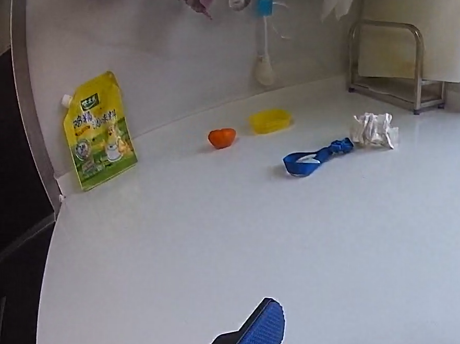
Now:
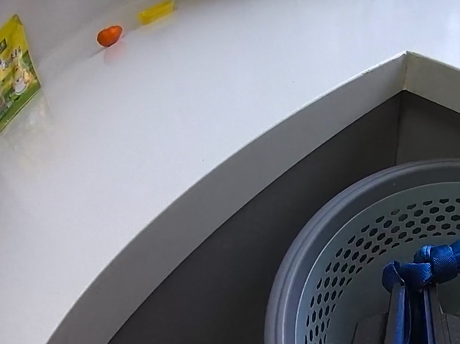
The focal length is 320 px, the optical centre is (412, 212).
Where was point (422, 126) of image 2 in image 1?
out of view
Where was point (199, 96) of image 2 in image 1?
[387, 307]
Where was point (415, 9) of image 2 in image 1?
out of view
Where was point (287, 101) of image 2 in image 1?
out of view
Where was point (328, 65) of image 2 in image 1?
out of view
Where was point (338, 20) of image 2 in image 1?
out of view
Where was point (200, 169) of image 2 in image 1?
out of view
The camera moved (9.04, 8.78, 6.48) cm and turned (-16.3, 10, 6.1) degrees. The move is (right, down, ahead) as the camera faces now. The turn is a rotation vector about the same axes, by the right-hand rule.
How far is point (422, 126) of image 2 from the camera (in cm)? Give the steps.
In image 1: out of view, so can't triangulate
Depth by eye ≈ 30.4 cm
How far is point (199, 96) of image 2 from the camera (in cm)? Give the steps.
In image 1: (387, 307)
Lens distortion: too large to triangulate
Depth by eye ≈ 17.4 cm
